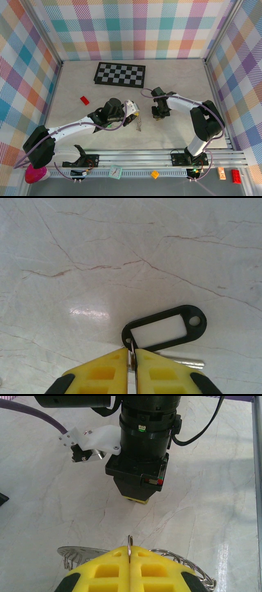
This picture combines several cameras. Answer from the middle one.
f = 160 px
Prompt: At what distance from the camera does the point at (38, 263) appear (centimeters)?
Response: 8.9 centimeters or so.

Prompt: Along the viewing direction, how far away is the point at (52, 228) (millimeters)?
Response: I'd estimate 81 millimeters.

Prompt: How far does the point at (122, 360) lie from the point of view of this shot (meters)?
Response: The depth is 0.075 meters.

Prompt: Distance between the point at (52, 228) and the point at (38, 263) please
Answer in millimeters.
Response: Straight line: 22 millimeters.

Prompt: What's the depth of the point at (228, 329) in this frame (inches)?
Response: Looks like 3.5 inches.

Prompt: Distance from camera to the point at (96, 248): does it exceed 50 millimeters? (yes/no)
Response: Yes.

